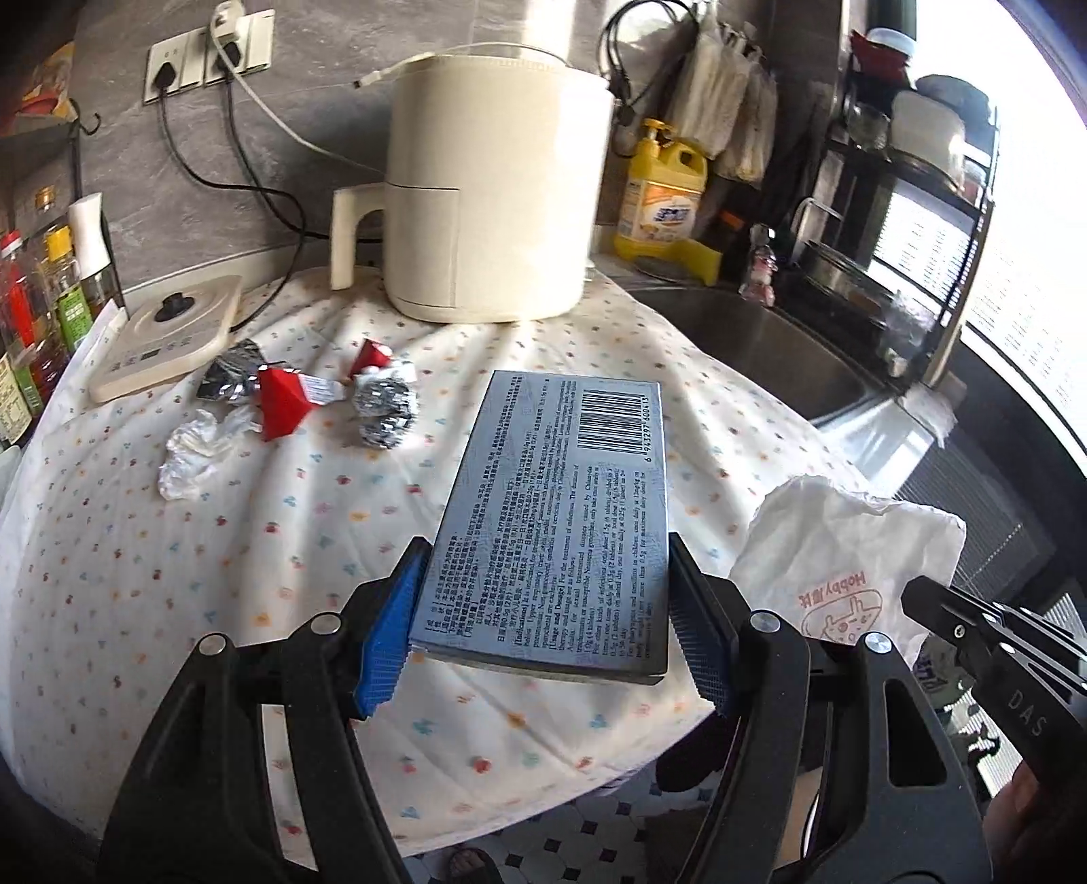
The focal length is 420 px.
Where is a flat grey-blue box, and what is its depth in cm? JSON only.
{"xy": [557, 516], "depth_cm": 11.2}
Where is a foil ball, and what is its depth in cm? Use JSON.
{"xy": [384, 408], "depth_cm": 24.0}
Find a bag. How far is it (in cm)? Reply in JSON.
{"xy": [836, 557], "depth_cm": 14.4}
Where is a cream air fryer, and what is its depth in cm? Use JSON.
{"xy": [490, 191], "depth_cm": 29.8}
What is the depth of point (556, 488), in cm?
11.8
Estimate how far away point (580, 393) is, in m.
0.144
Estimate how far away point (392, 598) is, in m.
0.084
